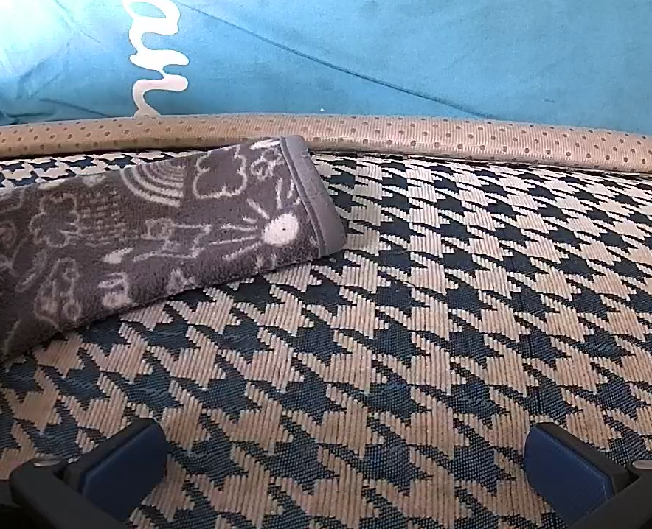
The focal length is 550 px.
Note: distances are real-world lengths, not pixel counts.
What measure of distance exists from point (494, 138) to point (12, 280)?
0.865 ft

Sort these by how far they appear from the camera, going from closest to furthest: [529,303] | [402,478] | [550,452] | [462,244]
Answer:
[550,452], [402,478], [529,303], [462,244]

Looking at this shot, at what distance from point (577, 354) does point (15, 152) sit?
1.067 ft

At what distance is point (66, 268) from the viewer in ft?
0.614

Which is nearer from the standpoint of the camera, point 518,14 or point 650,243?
point 650,243

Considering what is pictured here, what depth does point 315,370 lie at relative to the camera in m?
0.164

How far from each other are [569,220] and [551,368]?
102 mm

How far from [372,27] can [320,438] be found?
251 mm

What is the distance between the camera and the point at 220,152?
9.93 inches

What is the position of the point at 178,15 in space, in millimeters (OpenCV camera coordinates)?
(-91, -154, 304)

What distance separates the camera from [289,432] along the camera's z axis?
0.146 m

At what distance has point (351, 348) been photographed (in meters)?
0.172

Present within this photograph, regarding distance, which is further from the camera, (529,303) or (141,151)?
(141,151)

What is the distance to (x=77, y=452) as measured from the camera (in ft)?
0.452

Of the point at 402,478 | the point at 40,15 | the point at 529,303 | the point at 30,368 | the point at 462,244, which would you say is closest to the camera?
the point at 402,478

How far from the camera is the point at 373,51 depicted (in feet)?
1.019

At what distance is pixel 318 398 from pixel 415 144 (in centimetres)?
18.8

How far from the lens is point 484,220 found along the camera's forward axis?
23.7cm

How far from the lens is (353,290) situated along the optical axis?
0.641 ft

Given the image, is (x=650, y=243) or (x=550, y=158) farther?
(x=550, y=158)

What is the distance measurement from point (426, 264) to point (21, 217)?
0.172 m

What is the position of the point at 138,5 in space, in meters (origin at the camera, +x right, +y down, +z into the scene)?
(-0.118, -0.163, 0.301)

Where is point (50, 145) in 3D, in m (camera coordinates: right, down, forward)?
(-0.167, -0.074, 0.298)
